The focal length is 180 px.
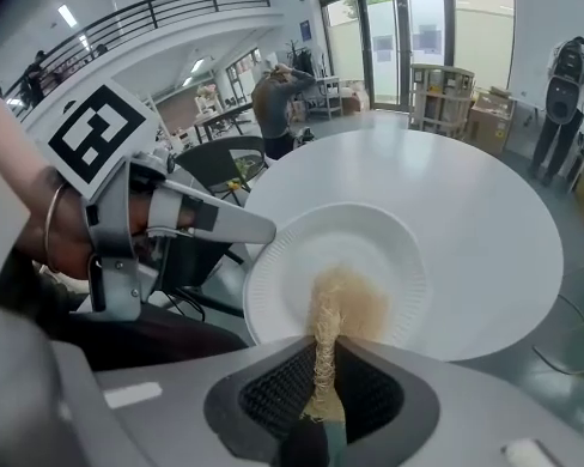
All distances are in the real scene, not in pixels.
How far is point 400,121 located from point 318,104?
1.643 m

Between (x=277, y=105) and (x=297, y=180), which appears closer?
(x=297, y=180)

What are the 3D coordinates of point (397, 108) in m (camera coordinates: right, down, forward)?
(1.984, -2.571, 2.834)

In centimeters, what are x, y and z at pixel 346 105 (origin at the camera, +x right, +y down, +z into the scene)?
(98.2, -257.6, 311.5)

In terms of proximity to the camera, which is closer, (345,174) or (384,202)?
(384,202)

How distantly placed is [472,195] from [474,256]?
118 millimetres

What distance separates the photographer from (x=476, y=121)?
1284mm

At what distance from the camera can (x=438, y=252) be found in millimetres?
150

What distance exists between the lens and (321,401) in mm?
89

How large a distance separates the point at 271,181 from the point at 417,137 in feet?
1.133

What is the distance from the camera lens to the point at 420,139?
12.64 inches

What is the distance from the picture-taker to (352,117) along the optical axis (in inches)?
119.72

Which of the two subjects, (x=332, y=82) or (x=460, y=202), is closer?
(x=460, y=202)

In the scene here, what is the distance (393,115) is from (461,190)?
148.62 inches

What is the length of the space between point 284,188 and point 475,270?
290 millimetres

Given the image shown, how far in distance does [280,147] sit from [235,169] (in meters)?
0.687

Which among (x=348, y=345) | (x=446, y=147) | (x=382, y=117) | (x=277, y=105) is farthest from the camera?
(x=382, y=117)

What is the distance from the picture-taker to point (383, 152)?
31.0 centimetres

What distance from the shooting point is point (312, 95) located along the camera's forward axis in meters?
3.203

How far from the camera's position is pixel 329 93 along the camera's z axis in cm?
296.7

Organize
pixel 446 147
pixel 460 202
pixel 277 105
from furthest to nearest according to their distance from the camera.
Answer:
pixel 277 105, pixel 446 147, pixel 460 202

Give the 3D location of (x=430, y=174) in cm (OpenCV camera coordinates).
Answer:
(21.9, -10.2, 23.4)

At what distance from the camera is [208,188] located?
3.612 feet
